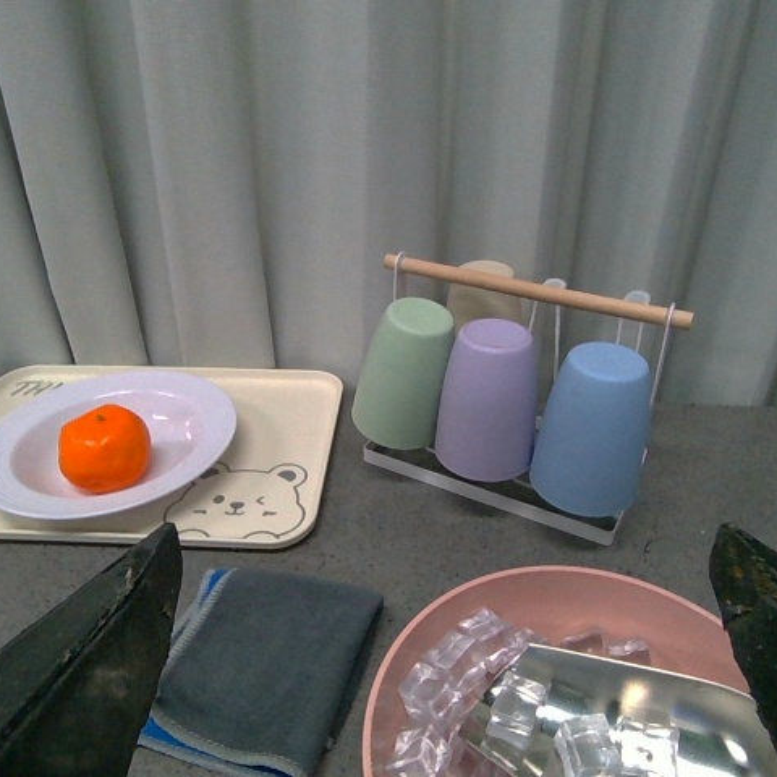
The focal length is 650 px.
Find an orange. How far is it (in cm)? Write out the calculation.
Position in the image: (107, 444)
Edge pixels: (59, 448), (149, 448)
Apparent span = 149 - 59 = 90 px
Actual span ≈ 7.1 cm
Depth = focal length · actual span / apparent span = 650 · 7.1 / 90 = 51.3 cm
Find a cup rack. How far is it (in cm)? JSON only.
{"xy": [513, 497], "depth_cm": 54.0}
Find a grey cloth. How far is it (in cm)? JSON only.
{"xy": [269, 651], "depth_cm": 39.8}
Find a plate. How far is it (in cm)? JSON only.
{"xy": [186, 413], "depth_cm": 63.6}
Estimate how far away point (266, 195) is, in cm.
63.6
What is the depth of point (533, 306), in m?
0.547
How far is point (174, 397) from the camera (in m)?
0.654
